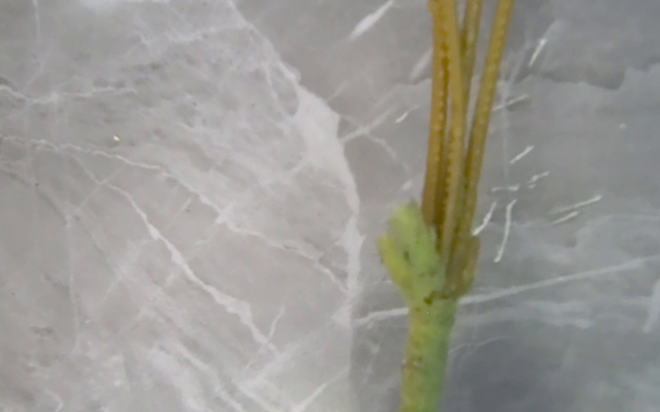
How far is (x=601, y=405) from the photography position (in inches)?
3.71

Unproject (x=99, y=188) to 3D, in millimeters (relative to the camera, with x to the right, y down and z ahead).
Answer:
(-59, -3, 131)

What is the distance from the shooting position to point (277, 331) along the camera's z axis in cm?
11.6

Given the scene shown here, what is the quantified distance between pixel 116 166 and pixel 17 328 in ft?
0.168

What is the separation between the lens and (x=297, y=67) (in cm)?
11.9

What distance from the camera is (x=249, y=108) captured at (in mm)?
121

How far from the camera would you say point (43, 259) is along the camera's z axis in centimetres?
13.5

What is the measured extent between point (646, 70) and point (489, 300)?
0.056 meters

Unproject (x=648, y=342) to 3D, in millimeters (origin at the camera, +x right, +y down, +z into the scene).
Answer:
(68, 27, 93)

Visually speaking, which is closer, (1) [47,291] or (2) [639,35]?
(2) [639,35]

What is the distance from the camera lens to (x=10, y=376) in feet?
0.445

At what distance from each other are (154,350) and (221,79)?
66 millimetres

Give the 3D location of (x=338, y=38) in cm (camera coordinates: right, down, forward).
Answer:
(0.3, -3.5, 11.6)

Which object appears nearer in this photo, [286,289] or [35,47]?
[286,289]

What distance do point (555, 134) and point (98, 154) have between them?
112mm

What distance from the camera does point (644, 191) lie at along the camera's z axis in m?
0.096

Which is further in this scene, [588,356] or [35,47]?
[35,47]

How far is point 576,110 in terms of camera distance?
101 millimetres

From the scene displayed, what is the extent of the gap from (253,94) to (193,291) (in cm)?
4.8

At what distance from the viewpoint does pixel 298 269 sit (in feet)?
0.378

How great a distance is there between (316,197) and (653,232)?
2.92 inches
